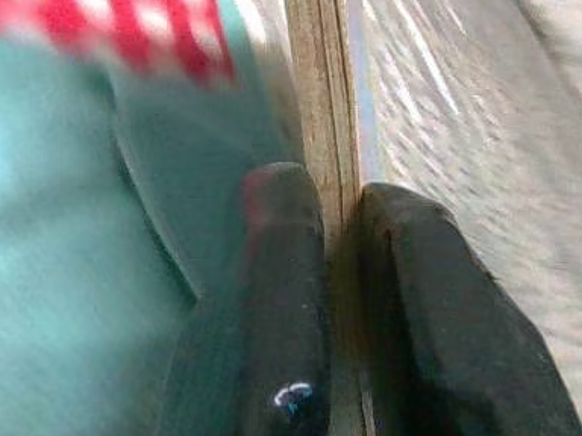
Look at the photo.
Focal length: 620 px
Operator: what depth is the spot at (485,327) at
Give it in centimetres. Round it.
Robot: 7 centimetres
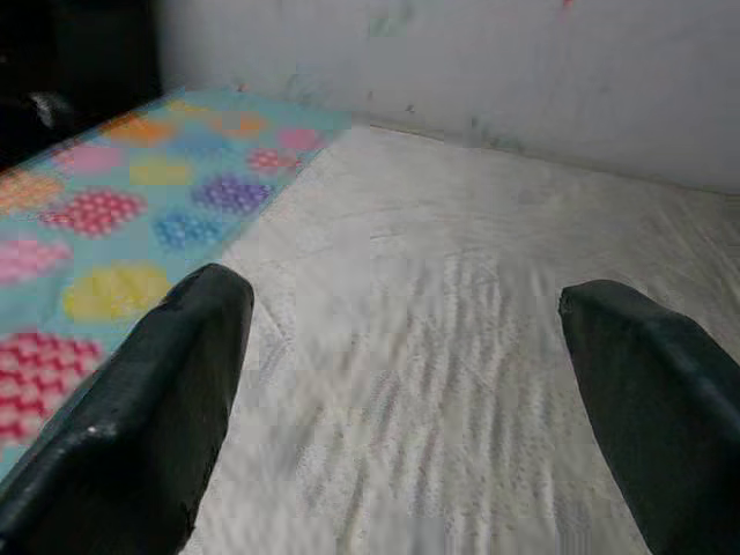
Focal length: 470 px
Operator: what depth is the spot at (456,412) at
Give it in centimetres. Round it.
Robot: 56 centimetres
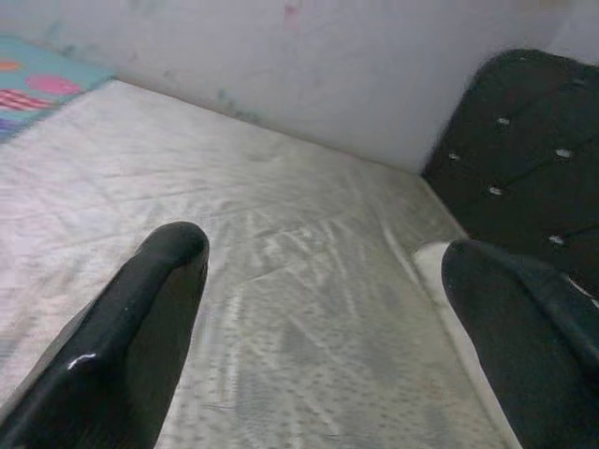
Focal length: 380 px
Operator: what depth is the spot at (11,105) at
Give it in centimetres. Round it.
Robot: 89 centimetres
